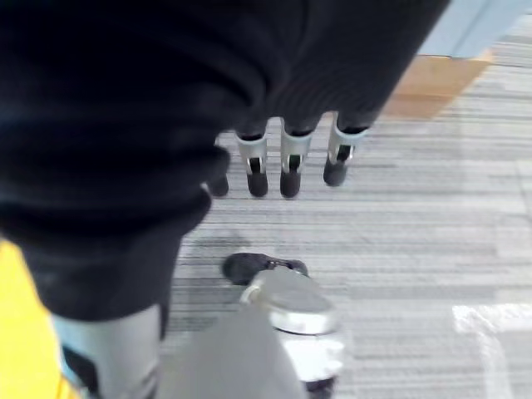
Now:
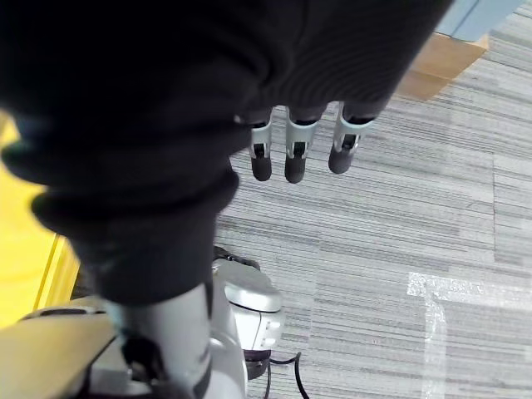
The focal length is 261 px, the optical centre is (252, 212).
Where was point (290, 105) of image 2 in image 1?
on the gripper
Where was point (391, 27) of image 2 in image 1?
on the gripper
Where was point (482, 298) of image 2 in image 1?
out of view
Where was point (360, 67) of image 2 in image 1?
on the gripper
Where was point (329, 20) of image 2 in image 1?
on the gripper
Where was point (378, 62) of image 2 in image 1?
on the gripper
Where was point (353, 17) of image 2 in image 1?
on the gripper
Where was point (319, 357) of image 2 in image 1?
out of view
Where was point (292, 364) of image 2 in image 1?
out of view
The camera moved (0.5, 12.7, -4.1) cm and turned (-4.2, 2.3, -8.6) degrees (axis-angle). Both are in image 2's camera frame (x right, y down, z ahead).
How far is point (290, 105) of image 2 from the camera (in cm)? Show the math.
Same point in image 1: it moves with the camera, so can't triangulate
Depth by eye ≈ 9.6 cm
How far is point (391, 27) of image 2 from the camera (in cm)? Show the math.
Same point in image 1: it moves with the camera, so can't triangulate
Depth by eye ≈ 6.8 cm
